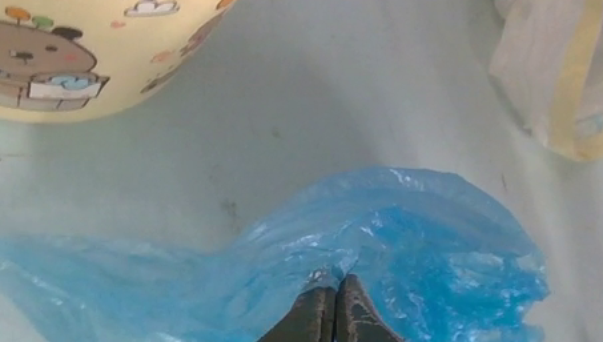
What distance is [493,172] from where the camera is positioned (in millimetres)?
533

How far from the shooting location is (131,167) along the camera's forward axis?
36.7cm

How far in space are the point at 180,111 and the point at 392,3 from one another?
0.810 ft

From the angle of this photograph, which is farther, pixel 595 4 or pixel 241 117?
pixel 595 4

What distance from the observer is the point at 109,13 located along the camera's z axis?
234 mm

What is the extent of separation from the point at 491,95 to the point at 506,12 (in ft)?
0.294

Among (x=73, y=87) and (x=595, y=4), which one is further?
(x=595, y=4)

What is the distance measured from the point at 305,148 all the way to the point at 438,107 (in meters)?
0.157

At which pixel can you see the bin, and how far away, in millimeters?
(17, 15), 228 millimeters

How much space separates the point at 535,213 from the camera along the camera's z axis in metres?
0.544

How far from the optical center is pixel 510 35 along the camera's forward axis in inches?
22.09

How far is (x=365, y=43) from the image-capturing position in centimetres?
50.5

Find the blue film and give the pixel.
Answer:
[429, 256]

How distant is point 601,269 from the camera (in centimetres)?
56.6

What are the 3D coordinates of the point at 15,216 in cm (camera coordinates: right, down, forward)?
(-15.7, 2.6, 32.6)

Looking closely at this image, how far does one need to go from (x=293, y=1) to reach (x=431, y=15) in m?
0.158

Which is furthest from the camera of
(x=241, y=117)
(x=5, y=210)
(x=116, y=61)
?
(x=241, y=117)

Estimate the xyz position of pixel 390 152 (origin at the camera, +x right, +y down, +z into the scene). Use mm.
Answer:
(75, -15, 477)

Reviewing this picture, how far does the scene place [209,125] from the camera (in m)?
0.404
